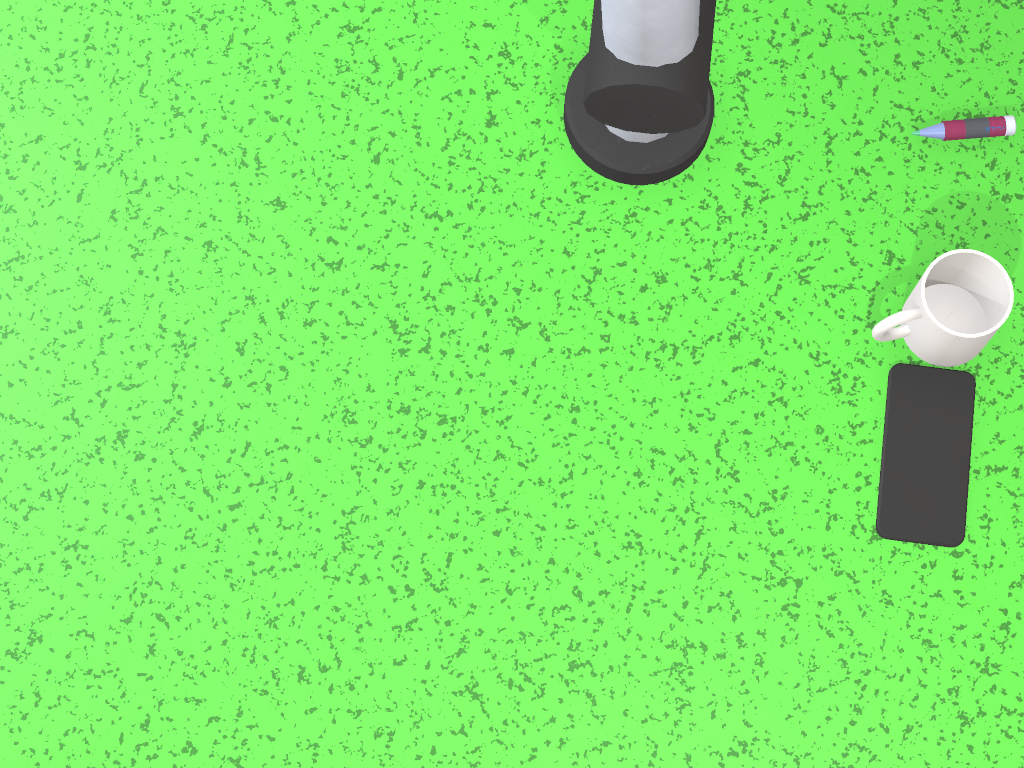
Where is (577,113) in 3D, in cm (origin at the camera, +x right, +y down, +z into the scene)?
(5.6, -23.3, 181.6)

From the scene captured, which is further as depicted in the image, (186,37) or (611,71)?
(186,37)

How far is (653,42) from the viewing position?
161.6 centimetres

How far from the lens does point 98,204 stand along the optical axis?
71.75 inches

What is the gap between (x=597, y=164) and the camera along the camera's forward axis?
5.957ft

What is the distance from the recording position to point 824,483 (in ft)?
5.800

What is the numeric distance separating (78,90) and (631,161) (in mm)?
489

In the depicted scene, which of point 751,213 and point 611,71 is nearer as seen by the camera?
point 611,71

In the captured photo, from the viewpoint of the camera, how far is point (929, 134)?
1841 mm

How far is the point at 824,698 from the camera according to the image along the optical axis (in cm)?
172.0

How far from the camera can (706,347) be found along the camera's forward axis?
1.798 metres

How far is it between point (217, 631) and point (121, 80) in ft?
1.631

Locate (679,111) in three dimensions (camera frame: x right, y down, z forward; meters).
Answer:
(0.135, -0.219, 1.696)

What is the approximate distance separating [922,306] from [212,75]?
2.126 feet

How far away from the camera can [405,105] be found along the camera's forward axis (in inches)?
72.93

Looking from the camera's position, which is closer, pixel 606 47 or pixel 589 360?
pixel 606 47

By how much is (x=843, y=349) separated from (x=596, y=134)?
0.280m
